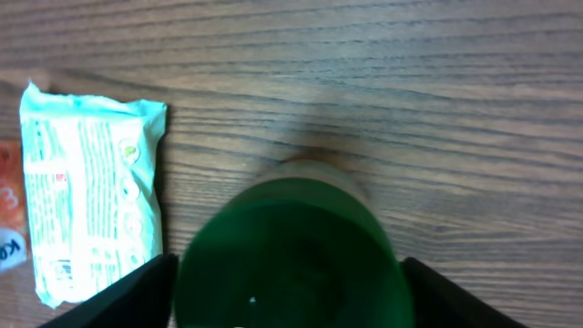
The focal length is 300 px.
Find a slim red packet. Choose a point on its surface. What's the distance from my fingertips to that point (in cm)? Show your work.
Where the fingertips would meet: at (288, 271), depth ~ 9.5 cm
Slim red packet: at (15, 241), depth ~ 17.4 cm
Ahead = object depth - fingertip depth = 17.4 - 9.5 = 7.9 cm
Right of the fingertips ~ -16.2 cm
Down from the fingertips ~ 1.2 cm
Straight-line distance = sqrt(ahead**2 + right**2 + down**2) = sqrt(7.9**2 + (-16.2)**2 + 1.2**2) = 18.1 cm
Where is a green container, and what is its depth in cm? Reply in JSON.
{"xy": [290, 265], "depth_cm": 7.5}
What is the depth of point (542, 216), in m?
0.15
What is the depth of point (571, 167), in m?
0.14
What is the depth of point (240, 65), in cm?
15.6
